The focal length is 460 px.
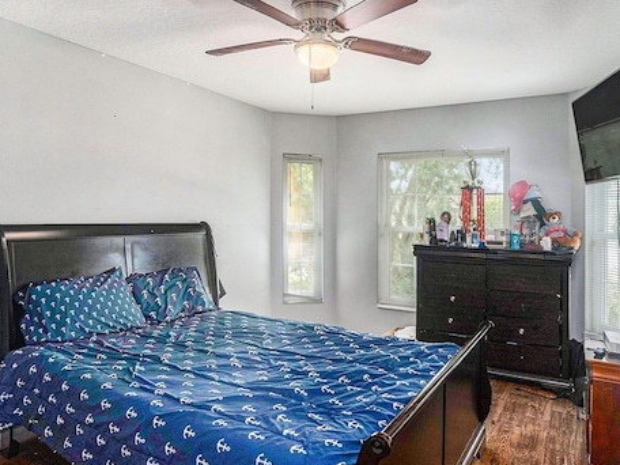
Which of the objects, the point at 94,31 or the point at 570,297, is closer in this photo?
the point at 94,31

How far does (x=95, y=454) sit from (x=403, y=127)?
3.98 metres

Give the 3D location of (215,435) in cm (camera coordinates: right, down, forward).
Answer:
(-33, 72, 166)

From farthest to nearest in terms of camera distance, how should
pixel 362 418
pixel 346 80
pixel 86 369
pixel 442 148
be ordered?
pixel 442 148 → pixel 346 80 → pixel 86 369 → pixel 362 418

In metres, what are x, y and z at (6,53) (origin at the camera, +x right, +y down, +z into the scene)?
(-1.81, -1.08, 2.90)

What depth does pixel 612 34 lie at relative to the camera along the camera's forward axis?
2718 mm

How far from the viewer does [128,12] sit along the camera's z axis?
106 inches

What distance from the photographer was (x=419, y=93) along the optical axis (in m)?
4.18

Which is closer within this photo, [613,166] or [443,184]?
[613,166]

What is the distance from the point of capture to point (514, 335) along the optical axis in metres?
3.75

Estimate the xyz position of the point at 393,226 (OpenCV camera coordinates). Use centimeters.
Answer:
(94, -7, 500)

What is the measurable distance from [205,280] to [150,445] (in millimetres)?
2279

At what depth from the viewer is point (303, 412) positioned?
5.91 ft

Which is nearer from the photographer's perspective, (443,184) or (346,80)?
(346,80)

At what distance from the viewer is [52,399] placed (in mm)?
2338

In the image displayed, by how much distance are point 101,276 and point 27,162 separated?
0.84m

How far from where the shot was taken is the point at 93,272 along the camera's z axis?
3.26m

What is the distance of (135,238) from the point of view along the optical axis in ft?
11.7

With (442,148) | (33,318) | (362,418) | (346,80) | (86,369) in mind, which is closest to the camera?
(362,418)

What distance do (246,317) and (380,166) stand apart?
93.4 inches

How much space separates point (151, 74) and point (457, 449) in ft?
11.3

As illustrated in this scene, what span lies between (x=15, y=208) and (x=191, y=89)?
1.77 meters

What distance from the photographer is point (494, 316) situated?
3.86 m
